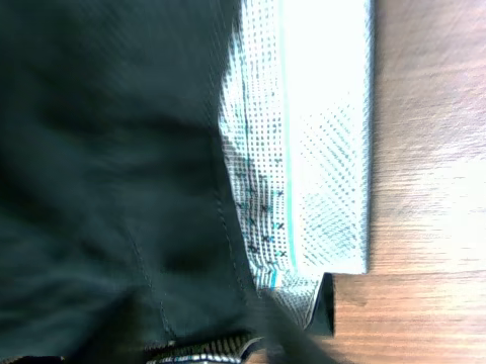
<question>How far does the hand have to reach forward to get level with the black cloth at column 48, row 172?
1: 37 mm
2: 62 mm</question>
<answer>2: 62 mm</answer>
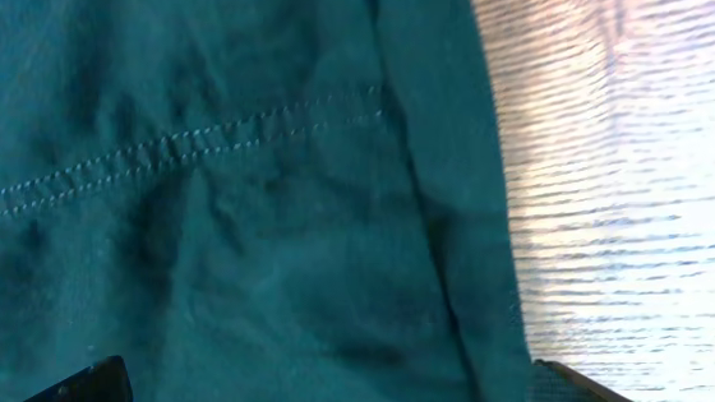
<question>How far does the hand have to reach forward to get level with the cloth at column 227, row 254?
1: 133 mm
2: 36 mm
3: 255 mm
4: 69 mm</question>
<answer>4: 69 mm</answer>
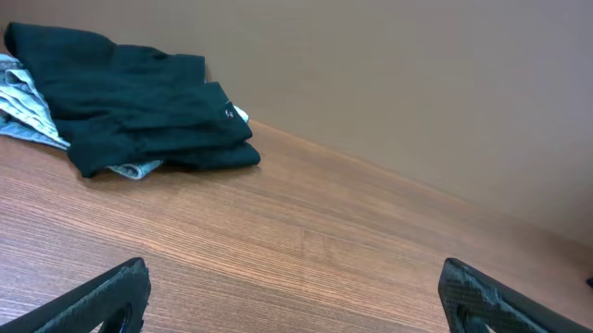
<question>How far does the hand have to reach forward to get level with the pale grey-blue cloth at column 27, row 117?
1: 129 mm
2: 757 mm
3: 233 mm
4: 420 mm</question>
<answer>3: 233 mm</answer>
